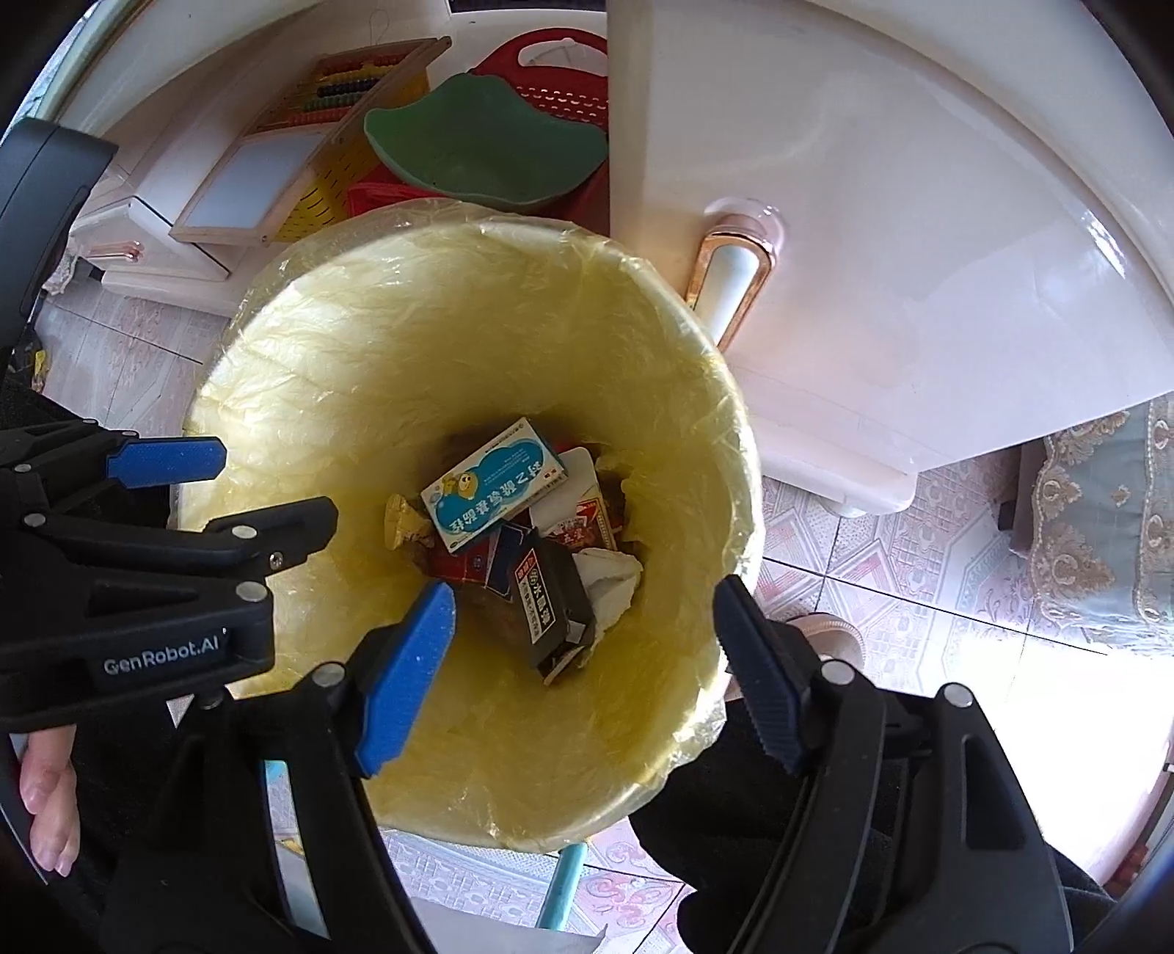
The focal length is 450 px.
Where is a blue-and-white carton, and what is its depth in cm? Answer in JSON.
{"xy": [496, 485], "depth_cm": 34.3}
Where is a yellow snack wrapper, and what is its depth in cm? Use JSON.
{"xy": [404, 518], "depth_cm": 31.6}
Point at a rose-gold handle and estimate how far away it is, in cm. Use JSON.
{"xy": [731, 279], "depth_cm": 15.6}
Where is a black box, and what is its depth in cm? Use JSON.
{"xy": [547, 599], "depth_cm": 29.1}
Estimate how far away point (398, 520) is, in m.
0.310
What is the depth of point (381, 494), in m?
0.305
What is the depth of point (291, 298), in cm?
16.0
